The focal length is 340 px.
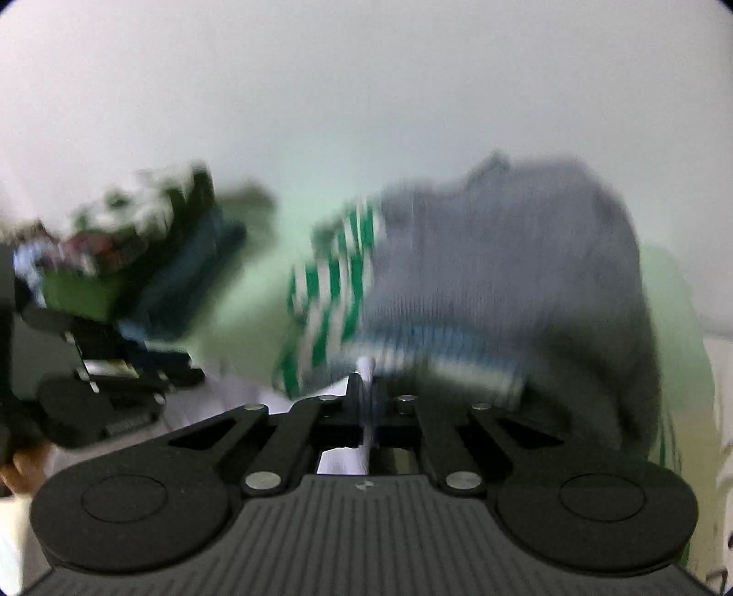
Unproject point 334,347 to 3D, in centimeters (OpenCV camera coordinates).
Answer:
(-2.3, 3.0, 21.8)

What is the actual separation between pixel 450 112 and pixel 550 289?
0.212m

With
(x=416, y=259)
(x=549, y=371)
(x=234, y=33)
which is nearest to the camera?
(x=549, y=371)

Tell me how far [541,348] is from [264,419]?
129mm

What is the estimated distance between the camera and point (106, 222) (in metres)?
0.246

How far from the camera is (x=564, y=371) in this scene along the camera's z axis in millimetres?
138

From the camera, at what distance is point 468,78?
0.242 m

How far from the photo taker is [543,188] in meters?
0.171

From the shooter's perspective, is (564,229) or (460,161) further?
(460,161)

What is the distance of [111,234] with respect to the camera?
224mm

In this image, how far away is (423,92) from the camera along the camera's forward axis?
0.265 meters

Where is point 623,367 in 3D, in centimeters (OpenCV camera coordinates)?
(11.6, 3.1, 12.2)

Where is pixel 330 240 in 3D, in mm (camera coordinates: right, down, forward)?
(-34, -51, 289)

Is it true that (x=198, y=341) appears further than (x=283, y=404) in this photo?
Yes

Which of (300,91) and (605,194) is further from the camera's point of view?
(300,91)

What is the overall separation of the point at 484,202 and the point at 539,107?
151 millimetres

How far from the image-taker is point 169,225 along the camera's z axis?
0.258 meters

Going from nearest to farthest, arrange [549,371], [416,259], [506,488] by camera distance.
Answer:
[506,488], [549,371], [416,259]

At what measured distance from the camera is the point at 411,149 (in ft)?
1.034

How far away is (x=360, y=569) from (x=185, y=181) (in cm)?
33.4

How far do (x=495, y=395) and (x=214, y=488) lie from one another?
0.154m

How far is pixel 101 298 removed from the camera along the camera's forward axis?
226 millimetres

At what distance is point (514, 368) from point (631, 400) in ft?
0.216
